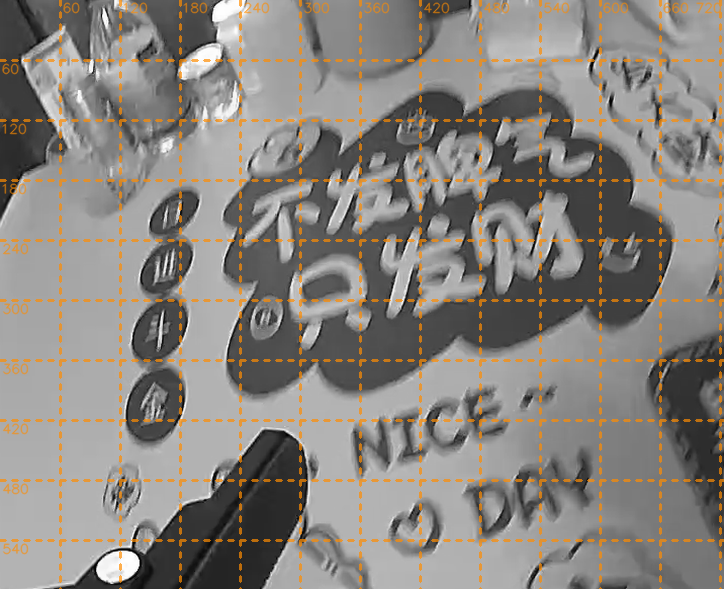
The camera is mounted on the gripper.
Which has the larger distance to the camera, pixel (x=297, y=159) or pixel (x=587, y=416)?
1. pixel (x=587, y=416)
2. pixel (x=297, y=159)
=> 2
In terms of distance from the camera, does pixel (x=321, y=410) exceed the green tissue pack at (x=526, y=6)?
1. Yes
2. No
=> 2
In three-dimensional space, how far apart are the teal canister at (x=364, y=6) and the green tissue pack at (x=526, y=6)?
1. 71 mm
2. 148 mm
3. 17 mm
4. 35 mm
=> 2
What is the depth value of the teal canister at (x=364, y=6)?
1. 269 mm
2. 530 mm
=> 2
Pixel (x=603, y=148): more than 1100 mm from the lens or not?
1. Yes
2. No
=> 2
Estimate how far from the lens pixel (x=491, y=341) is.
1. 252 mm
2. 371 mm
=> 2
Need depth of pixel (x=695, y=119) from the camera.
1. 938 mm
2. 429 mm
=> 2
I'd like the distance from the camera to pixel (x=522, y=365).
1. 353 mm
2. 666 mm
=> 1
